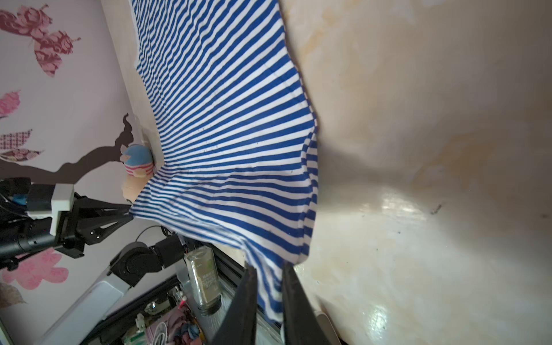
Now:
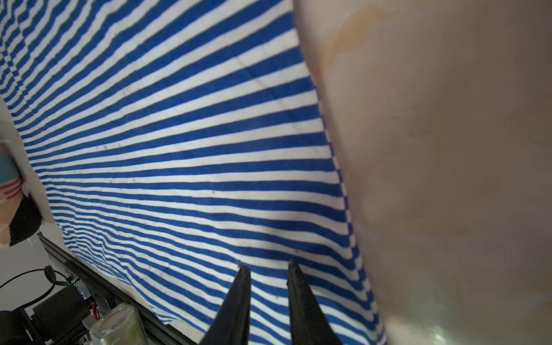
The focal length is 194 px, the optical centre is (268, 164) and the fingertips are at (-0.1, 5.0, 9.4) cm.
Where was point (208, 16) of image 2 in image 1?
[253, 46]
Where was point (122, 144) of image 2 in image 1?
[211, 124]
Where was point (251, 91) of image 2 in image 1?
[271, 80]
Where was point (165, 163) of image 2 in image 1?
[233, 131]
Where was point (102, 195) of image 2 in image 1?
[198, 162]
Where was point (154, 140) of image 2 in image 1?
[227, 118]
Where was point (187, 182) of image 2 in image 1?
[244, 140]
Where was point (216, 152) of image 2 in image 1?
[257, 117]
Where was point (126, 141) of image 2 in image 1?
[214, 122]
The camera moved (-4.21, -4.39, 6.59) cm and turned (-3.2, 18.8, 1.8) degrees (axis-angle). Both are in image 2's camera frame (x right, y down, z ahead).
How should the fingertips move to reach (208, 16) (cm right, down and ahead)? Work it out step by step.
Same point in image 1: (253, 46)
Lens distortion: small
With the camera's turn undone = (253, 46) rotated by (3.2, -18.8, -1.8) degrees = (178, 21)
Disparity in x = 178 - 208 = -30 px
Pixels from centre = 178 - 268 = -90 px
Depth = (focal length * move right - pixels from centre * move ahead) / disparity = (194 * (-4.21) - (-90) * 6.59) / (-30) = (-816.74 - (-593.1)) / (-30) = -223.64 / (-30) = 7.5 cm
Right of the camera: about -2.3 cm
Down from the camera: about -5.4 cm
From the fingertips = (right, down, depth) - fingertips = (-2.3, -5.4, 7.5) - (-0.1, 5.0, 9.4) = (-2.2, -10.4, -1.9) cm
Between the fingers? no
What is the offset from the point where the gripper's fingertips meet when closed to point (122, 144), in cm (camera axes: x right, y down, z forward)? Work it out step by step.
Same point in image 1: (211, 124)
Lens distortion: small, but non-square pixels can throw off triangulation
Depth: about 13.8 cm
Right of the camera = (x - centre x) * depth / focal length = (122 - 268) * 13.8 / 194 = -10.4 cm
Down from the camera = (y - centre y) * depth / focal length = (144 - 164) * 13.8 / 194 = -1.4 cm
From the fingertips = (right, down, depth) - fingertips = (-10.4, -1.4, 13.8) - (-0.1, 5.0, 9.4) = (-10.3, -6.4, 4.4) cm
Between the fingers? no
